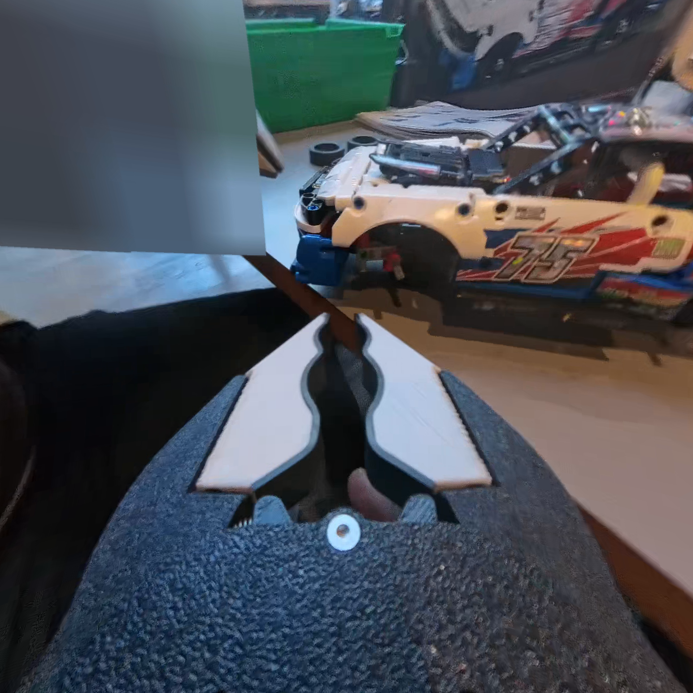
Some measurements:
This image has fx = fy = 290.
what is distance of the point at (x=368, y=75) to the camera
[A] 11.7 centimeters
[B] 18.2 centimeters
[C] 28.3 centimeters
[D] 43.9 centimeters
D
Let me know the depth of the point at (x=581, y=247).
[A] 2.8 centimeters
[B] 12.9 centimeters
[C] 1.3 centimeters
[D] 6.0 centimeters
B
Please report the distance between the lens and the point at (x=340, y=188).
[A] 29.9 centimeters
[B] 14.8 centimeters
B
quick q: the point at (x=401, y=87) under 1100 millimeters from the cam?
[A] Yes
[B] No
A
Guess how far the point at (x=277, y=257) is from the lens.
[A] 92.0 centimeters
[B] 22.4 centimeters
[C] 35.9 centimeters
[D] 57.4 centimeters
B
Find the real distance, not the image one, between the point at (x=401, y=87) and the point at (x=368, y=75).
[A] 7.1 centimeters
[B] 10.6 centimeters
B
